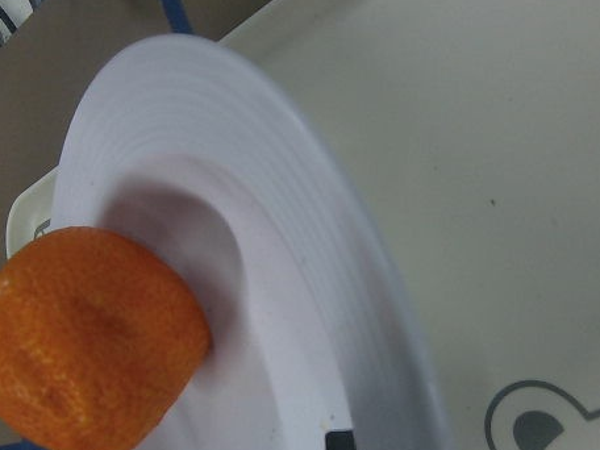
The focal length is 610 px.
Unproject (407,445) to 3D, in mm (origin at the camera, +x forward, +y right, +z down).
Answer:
(114, 20, 42)

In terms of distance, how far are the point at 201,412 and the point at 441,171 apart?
126mm

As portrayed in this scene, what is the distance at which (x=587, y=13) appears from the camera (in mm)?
168

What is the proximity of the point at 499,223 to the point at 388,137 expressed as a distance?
4.9cm

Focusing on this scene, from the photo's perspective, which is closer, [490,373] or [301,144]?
[301,144]

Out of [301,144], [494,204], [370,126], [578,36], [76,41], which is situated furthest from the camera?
[76,41]

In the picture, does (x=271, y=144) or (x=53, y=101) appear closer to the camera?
(x=271, y=144)

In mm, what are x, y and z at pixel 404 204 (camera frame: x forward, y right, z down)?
(210, 36, -7)

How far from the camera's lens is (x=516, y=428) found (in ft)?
0.626

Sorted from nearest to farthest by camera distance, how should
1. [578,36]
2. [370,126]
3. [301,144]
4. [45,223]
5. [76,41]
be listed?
[301,144] < [578,36] < [370,126] < [76,41] < [45,223]

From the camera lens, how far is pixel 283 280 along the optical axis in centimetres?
18.2

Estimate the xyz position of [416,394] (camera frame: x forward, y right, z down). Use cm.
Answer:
(11.2, 2.2, 3.2)

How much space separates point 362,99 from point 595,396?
0.402 feet

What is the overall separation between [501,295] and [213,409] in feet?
0.368

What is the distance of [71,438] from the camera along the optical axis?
7.38 inches

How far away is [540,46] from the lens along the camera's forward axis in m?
0.177

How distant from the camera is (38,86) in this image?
0.348 meters

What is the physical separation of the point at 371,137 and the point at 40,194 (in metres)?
0.216

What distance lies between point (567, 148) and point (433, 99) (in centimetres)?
4.6

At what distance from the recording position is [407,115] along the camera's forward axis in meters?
0.206

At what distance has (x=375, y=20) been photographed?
210mm

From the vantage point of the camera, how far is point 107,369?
18.9 cm
